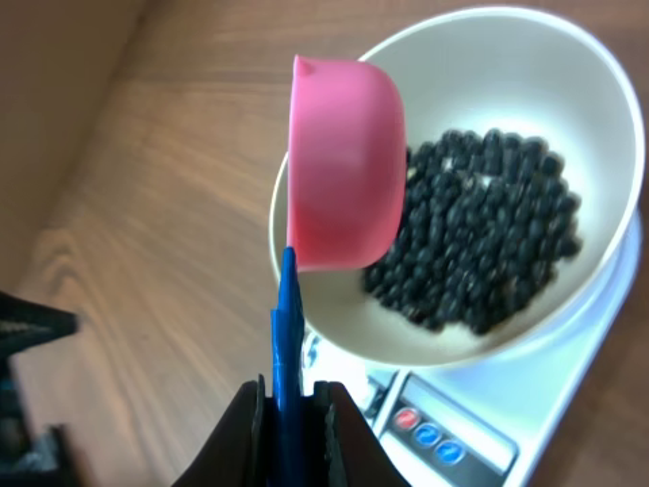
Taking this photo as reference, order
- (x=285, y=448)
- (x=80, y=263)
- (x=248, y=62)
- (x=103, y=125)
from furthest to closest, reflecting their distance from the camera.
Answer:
(x=103, y=125)
(x=80, y=263)
(x=248, y=62)
(x=285, y=448)

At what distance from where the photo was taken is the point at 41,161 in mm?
739

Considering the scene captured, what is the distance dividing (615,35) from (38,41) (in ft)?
2.571

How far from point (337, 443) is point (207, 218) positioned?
0.417 m

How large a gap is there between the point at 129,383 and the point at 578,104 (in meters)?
0.472

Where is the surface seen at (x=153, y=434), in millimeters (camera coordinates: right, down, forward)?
(-167, 187, 416)

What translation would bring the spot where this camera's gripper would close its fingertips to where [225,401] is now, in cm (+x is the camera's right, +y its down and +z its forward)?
(-7.9, 10.0, 27.5)

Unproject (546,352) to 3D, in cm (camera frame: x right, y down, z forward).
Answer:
(10.6, 5.2, 21.7)

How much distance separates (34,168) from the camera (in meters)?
0.737

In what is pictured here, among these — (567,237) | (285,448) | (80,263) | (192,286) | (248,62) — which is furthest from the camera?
(80,263)

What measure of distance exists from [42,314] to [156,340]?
218mm

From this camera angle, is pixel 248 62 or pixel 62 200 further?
pixel 62 200

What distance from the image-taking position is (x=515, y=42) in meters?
0.198

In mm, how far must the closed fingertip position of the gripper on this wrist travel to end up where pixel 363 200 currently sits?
61

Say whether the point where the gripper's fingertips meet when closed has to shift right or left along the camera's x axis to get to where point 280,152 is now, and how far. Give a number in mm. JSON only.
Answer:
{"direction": "left", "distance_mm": 36}

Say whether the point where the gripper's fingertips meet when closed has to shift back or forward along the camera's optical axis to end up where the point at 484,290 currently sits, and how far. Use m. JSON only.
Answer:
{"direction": "forward", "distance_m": 0.123}

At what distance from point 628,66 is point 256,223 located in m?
0.292

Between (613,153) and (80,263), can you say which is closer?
(613,153)

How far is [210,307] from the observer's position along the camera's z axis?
0.417 meters

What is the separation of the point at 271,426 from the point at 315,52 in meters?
0.414

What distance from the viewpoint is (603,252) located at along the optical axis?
14.9 centimetres

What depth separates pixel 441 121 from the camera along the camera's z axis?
25.5cm

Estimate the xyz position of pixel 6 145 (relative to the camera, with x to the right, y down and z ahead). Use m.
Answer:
(-0.535, -0.165, 0.696)

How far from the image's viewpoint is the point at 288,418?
7.9cm

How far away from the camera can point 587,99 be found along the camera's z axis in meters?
0.188

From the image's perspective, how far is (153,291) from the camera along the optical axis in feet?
1.596

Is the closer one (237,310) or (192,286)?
(237,310)
